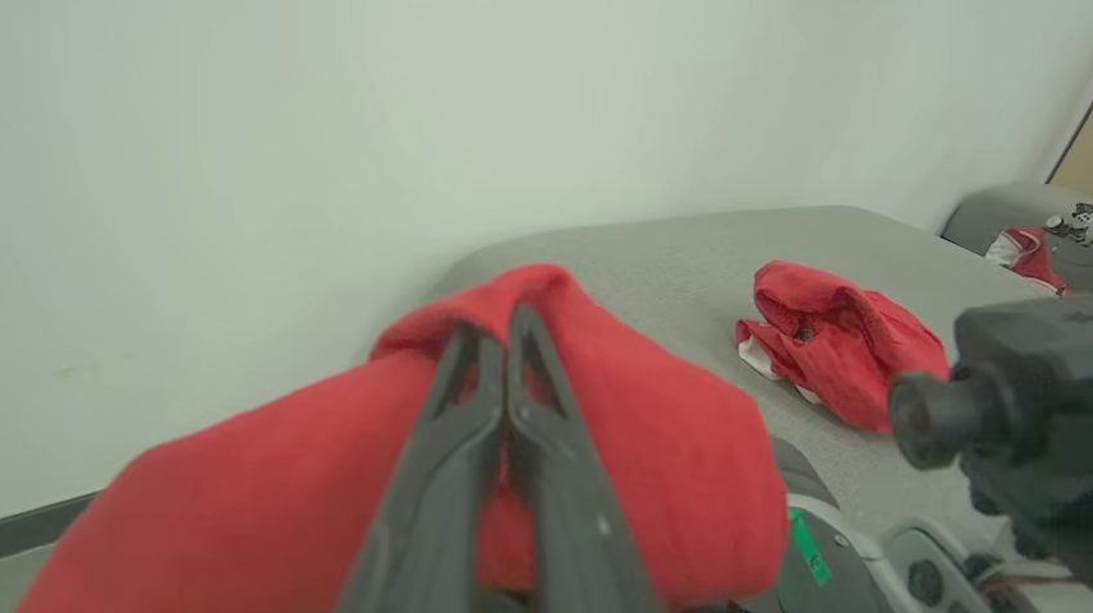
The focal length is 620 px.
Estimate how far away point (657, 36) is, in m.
0.769
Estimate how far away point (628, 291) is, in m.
0.640
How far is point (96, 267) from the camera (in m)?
0.520
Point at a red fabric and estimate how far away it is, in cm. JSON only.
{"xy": [841, 337], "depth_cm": 50.2}
